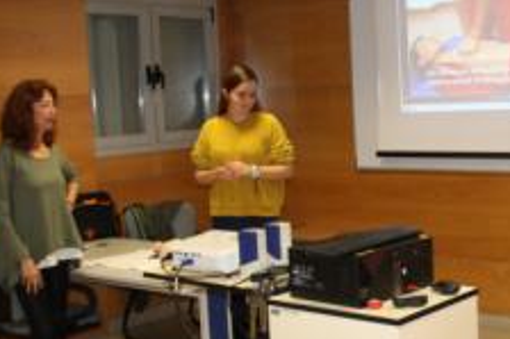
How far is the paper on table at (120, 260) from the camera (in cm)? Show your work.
Edge pixels: (82, 266), (155, 253)
Physical size ≈ 36.0 cm
Apparent size = sqrt((155 - 82)^2 + (266 - 253)^2) = 74 px
Focal length ≈ 840 px
Distance from the camera = focal length * physical size / apparent size = 840 * 36.0 / 74 = 408.6 cm
